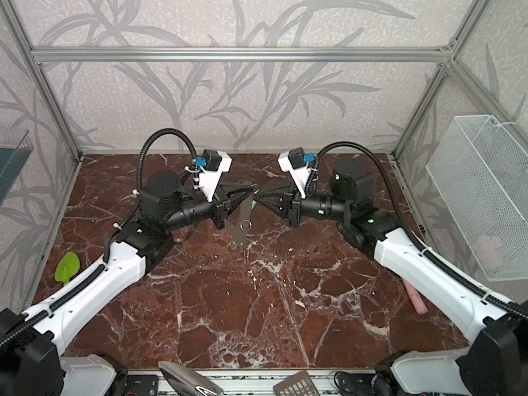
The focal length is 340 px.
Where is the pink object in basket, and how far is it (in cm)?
(488, 256), 74.6 cm
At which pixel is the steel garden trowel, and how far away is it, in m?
(200, 391), 0.743 m
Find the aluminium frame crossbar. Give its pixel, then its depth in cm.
(36, 54), 96.0 cm
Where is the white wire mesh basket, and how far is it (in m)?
(503, 225), 0.796 m
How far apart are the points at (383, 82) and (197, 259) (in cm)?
79.8
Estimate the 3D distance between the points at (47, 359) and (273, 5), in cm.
89.9
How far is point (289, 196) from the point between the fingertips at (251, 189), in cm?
8.2
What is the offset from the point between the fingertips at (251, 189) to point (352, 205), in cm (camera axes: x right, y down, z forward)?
17.2, 2.6, -9.6
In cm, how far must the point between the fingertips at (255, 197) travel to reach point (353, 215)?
20.1
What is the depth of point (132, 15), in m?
0.90
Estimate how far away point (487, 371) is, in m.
0.42
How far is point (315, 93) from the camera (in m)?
1.10
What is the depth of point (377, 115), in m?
1.17
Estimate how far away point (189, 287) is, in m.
0.92
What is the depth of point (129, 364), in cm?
79.7
